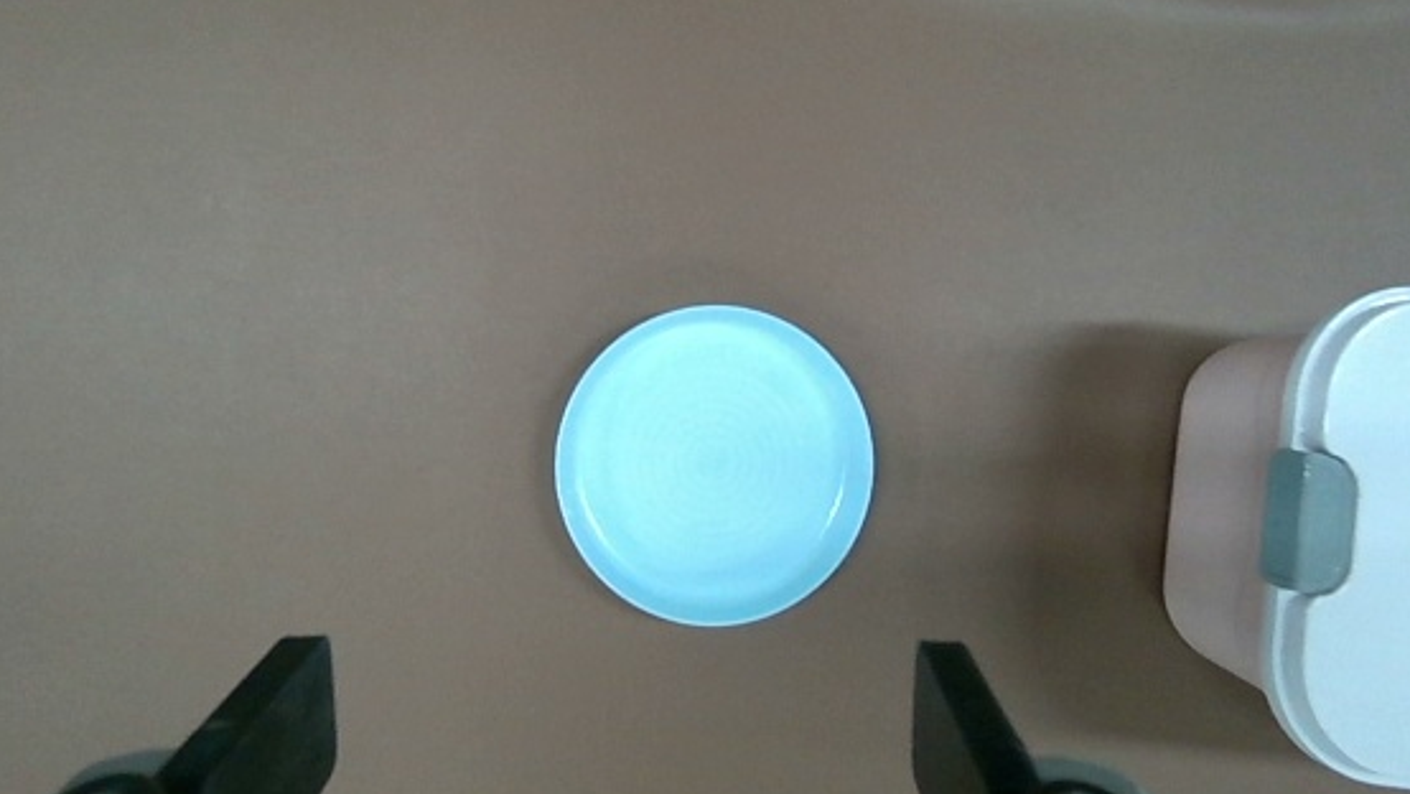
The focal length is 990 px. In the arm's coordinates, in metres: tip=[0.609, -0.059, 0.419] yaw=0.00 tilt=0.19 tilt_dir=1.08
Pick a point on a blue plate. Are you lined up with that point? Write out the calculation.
Blue plate: at (716, 464)
Going straight down, the gripper lands at: (606, 487)
Gap right in the picture ≈ 0.065 m
Gap up in the picture ≈ 0.012 m
Picture right, in the arm's axes = (cos(yaw), sin(yaw)) = (cos(0.00), sin(0.00)) = (1.000, 0.000)
Picture up, in the arm's axes = (-sin(yaw), cos(yaw)) = (0.000, 1.000)
Move = gap right · picture right + gap up · picture up = 0.065 · (1.000, 0.000) + 0.012 · (0.000, 1.000) = (0.065, 0.012) m
New position = tip + move = (0.609, -0.059) + (0.065, 0.012) = (0.674, -0.047) m
Length of the move = √(0.065² + 0.012²) = 0.066 m
Lined up (within 0.02 m)? 0.066 ≥ 0.02, so no
